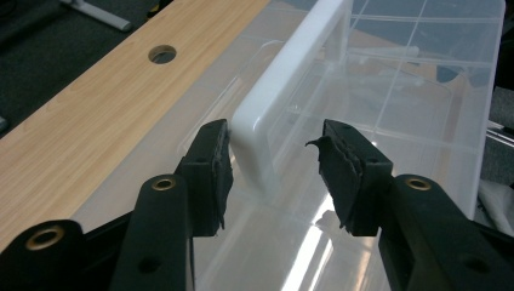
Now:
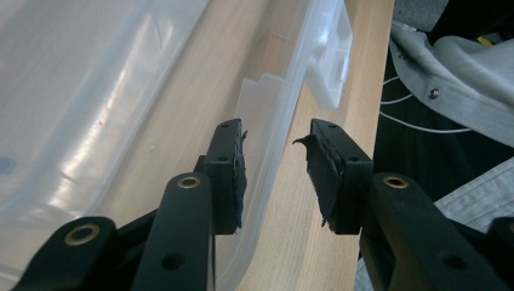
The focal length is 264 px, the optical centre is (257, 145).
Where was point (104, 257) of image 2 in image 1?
on the gripper
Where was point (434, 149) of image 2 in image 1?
out of view
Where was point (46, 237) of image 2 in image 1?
out of view
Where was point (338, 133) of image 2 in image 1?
on the gripper
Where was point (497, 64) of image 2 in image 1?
out of view
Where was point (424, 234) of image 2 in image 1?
on the gripper
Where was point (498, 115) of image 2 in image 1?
out of view
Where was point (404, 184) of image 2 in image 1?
on the gripper
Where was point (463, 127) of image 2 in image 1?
out of view
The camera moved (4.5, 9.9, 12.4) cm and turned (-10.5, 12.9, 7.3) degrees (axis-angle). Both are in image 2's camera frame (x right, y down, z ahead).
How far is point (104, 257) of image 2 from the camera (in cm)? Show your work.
In image 1: it moves with the camera, so can't triangulate
Depth ~ 5.5 cm
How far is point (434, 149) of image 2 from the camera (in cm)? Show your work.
In image 1: out of view, so can't triangulate
Depth ~ 23.9 cm
